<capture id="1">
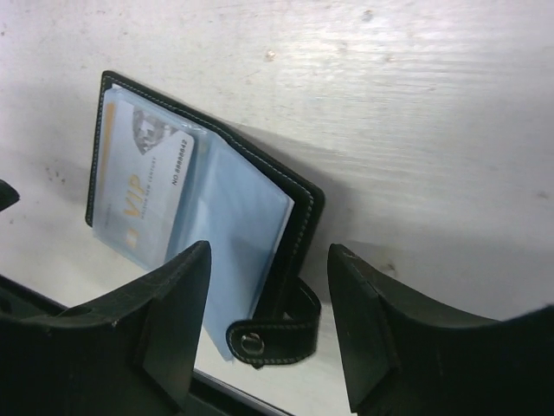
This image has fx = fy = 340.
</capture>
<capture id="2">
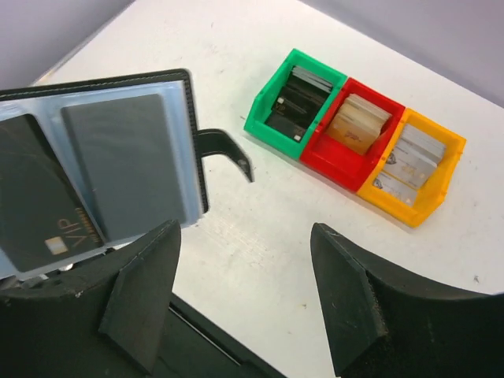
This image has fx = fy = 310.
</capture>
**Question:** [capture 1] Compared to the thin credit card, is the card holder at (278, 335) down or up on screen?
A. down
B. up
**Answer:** A

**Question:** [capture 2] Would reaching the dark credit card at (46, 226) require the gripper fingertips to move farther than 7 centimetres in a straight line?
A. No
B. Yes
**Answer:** B

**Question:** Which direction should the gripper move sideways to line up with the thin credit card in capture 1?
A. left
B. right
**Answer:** A

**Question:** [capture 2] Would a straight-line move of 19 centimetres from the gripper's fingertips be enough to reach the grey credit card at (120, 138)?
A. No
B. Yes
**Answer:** B

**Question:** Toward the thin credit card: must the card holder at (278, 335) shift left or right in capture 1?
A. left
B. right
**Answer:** A

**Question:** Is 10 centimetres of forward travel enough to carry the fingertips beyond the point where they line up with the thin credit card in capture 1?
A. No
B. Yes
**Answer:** B

